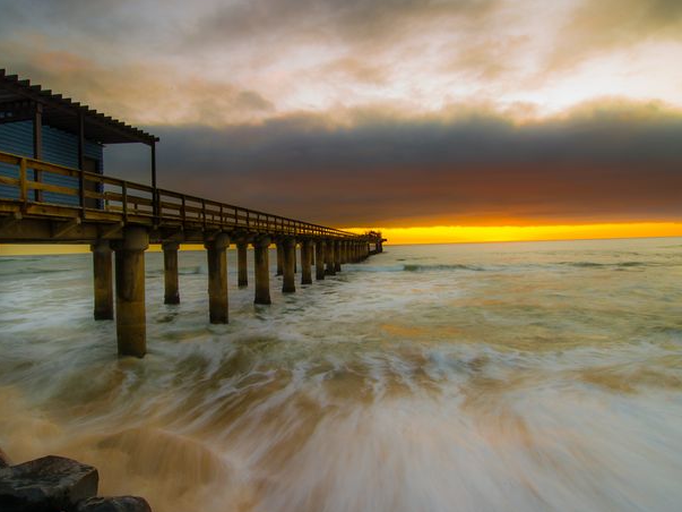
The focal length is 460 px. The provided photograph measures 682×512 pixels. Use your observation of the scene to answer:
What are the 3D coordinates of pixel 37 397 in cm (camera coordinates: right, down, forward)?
(-638, 297, 881)

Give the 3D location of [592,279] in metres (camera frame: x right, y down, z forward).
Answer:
(22.83, 2.13, 47.20)

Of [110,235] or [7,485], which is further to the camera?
[110,235]

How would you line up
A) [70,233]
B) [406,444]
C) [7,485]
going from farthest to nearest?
[70,233], [406,444], [7,485]

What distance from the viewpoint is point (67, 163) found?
15.4m

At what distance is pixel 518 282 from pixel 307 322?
29.7m

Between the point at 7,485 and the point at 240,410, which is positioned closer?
the point at 7,485

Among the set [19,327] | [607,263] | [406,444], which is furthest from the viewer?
[607,263]

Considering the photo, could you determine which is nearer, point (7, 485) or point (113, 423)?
point (7, 485)

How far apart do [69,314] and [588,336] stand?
21.9 meters

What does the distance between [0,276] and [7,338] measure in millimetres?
51568

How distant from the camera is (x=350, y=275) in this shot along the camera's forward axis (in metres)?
45.8

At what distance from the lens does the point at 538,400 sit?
10.5 m

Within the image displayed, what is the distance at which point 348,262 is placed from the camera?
63875mm

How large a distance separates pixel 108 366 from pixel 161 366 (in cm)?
131

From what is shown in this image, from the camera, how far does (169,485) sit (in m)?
5.58

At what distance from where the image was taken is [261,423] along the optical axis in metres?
8.31

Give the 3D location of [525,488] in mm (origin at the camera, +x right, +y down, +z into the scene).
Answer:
(2427, 3165, 6782)

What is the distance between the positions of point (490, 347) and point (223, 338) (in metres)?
8.73

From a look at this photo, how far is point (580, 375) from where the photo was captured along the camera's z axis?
1288 centimetres

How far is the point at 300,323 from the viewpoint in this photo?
1859 centimetres

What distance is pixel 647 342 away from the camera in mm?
17643

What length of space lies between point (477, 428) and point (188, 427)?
16.9 feet
